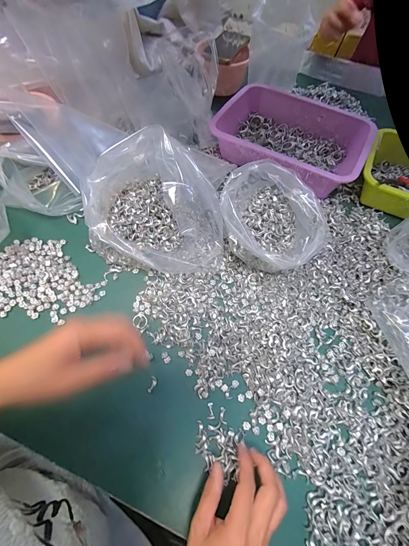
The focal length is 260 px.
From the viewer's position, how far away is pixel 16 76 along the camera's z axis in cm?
51.7

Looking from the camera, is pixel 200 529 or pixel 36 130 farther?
pixel 36 130

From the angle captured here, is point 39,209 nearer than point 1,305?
No

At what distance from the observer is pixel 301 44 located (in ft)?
1.723

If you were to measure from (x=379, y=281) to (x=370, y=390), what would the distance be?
0.165 m

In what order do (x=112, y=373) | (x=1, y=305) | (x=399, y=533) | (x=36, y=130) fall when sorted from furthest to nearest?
(x=36, y=130) > (x=1, y=305) > (x=399, y=533) > (x=112, y=373)

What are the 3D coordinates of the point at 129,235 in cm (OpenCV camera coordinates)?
(-12.4, -6.1, 42.5)

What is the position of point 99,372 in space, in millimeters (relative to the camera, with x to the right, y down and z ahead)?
(-94, 90, 234)

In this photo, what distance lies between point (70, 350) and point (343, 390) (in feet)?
1.136

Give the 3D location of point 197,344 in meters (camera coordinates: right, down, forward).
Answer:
(-0.010, 0.104, 0.376)

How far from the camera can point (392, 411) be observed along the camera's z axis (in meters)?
0.341

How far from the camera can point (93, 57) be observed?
55.7 cm

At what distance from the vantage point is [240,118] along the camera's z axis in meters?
0.584

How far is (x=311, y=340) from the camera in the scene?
0.387m

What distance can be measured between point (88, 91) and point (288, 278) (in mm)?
594

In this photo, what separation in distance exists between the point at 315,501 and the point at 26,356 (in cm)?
34.4

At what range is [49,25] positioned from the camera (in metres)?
0.603

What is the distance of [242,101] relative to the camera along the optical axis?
0.577 m

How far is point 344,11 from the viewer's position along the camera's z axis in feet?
1.850

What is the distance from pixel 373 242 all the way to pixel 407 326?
0.500 feet

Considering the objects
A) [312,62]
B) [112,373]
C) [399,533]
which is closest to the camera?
[112,373]

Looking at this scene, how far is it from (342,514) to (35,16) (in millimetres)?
1076

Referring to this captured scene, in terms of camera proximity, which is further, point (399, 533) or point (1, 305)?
point (1, 305)
